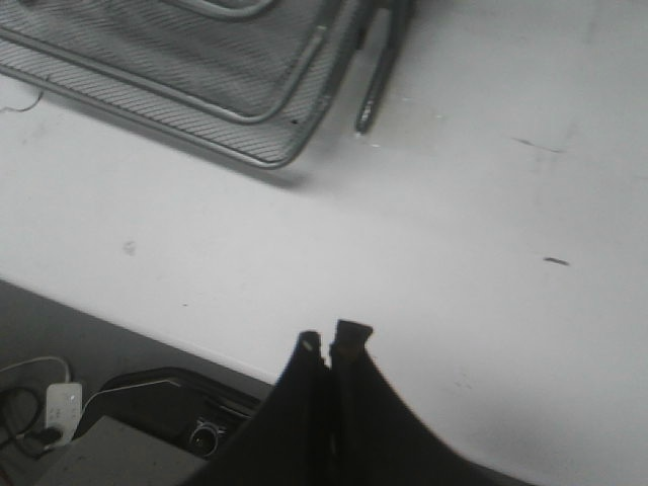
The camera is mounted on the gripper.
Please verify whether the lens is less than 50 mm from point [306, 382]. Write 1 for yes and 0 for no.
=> 0
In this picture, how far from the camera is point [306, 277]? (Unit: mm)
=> around 335 mm
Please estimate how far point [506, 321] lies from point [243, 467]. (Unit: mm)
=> around 285 mm
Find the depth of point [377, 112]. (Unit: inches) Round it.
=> around 14 in
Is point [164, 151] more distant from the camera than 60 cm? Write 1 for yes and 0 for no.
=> 0
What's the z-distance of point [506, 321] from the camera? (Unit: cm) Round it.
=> around 32 cm
